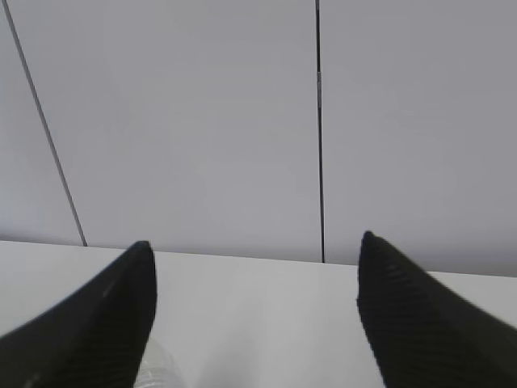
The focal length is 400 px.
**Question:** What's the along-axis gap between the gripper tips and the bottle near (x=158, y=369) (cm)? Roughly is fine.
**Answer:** 9

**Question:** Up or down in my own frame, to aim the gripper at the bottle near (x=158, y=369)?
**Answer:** down

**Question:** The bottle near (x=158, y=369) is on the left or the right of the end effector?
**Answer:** left

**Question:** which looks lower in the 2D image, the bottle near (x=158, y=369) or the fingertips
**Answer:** the bottle near (x=158, y=369)

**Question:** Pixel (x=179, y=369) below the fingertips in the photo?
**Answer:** yes

